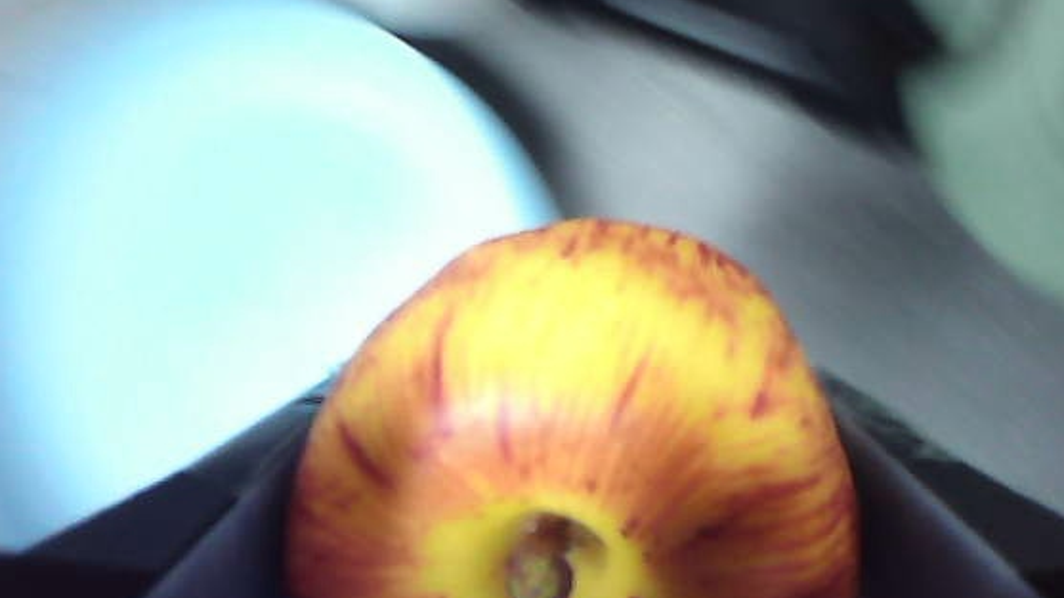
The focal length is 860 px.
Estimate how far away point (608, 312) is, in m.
0.09
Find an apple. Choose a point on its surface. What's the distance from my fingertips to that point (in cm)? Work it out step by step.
Where the fingertips would meet: pixel (579, 392), depth ≈ 13.4 cm
Apple: pixel (589, 428), depth ≈ 8.3 cm
Forward = object depth − fingertip depth = 8.3 − 13.4 = -5.1 cm
Right of the fingertips ≈ 0.1 cm
Down from the fingertips ≈ -0.6 cm
Total distance = √(forward² + right² + down²) = √((-5.1)² + 0.1² + (-0.6)²) = 5.1 cm
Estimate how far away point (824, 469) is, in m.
0.09
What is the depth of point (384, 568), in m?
0.09
